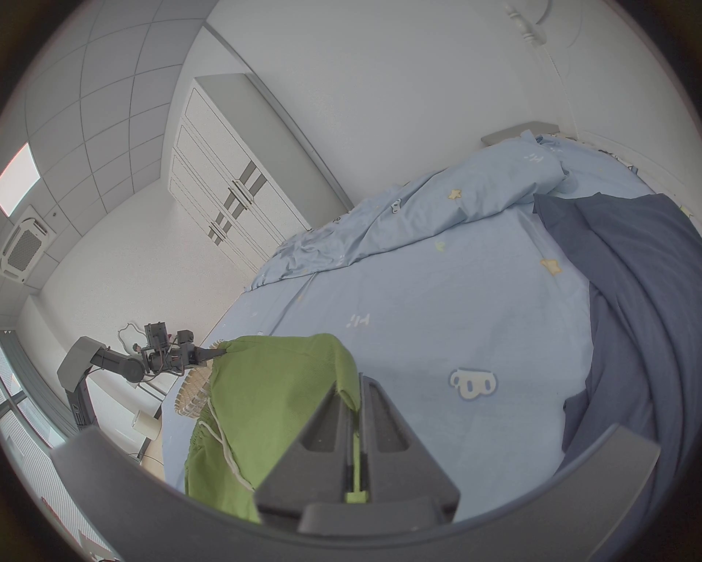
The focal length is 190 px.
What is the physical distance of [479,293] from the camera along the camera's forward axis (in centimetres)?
24.1

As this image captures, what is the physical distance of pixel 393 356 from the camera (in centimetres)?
25.8

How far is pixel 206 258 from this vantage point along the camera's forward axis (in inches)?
85.48

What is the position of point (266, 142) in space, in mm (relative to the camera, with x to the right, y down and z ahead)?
(-596, -990, 1093)

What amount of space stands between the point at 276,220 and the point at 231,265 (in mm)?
1268

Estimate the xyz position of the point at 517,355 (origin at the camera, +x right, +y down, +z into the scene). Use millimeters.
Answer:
(183, 80, 156)

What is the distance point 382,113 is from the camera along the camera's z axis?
3.298ft

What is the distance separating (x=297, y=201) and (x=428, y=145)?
3.228 ft

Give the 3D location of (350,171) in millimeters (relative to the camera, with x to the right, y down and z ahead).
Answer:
(4, -895, 1414)

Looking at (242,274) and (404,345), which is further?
(242,274)

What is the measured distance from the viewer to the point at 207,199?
4.915 feet

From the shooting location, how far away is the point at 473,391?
16.2 centimetres

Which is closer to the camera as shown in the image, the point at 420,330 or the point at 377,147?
the point at 420,330

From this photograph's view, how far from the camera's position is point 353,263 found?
1.833ft

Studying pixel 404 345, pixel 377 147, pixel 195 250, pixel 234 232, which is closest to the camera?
pixel 404 345

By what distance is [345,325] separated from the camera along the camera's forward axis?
372 millimetres

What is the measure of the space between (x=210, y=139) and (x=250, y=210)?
2.158ft

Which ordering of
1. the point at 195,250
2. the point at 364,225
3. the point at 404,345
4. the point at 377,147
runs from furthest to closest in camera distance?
the point at 195,250
the point at 377,147
the point at 364,225
the point at 404,345

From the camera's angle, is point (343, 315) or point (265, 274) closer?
point (343, 315)

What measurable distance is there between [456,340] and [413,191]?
472 mm

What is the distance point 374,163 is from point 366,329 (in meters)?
1.387

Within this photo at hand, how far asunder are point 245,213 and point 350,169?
95.9 cm

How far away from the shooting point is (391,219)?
1.659 feet
